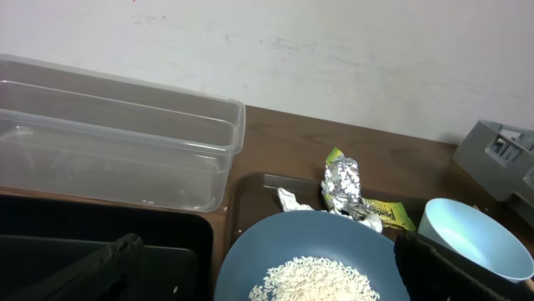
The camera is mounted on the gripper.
How far apart are the jaw tips and the foil wrapper at (342, 192) in millimetres? Reply in plain English.
=> Around 284 millimeters to the foil wrapper at (342, 192).
i need the depth for the light-blue bowl at (456, 226)
[millimetres] Reply in plain English.
=> Its depth is about 365 millimeters.
In this wrist-cam shot, is the light-blue bowl at (456, 226) right of the fingers? Reply YES or NO.
=> YES
